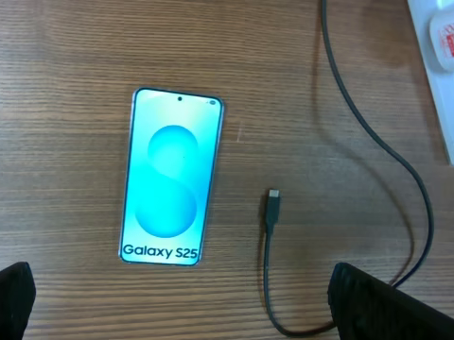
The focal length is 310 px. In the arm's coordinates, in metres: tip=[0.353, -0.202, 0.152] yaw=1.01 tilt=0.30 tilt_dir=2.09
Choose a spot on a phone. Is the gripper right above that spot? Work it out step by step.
Phone: at (177, 118)
Going straight down, the gripper lands at: (155, 176)
Gap right in the picture ~ 0.017 m
Gap up in the picture ~ 0.046 m
Picture right, in the arm's axes = (cos(yaw), sin(yaw)) = (cos(1.01), sin(1.01)) = (0.532, 0.847)
Picture up, in the arm's axes = (-sin(yaw), cos(yaw)) = (-0.847, 0.532)
Move = gap right * picture right + gap up * picture up = 0.017 * (0.532, 0.847) + 0.046 * (-0.847, 0.532) = (-0.030, 0.039) m
Target = tip + move = (0.353, -0.202) + (-0.030, 0.039) = (0.323, -0.163) m
Distance to move = sqrt((-0.030)**2 + 0.039**2) = 0.049 m
Lined up (within 0.02 m)? 0.049 >= 0.02, so no
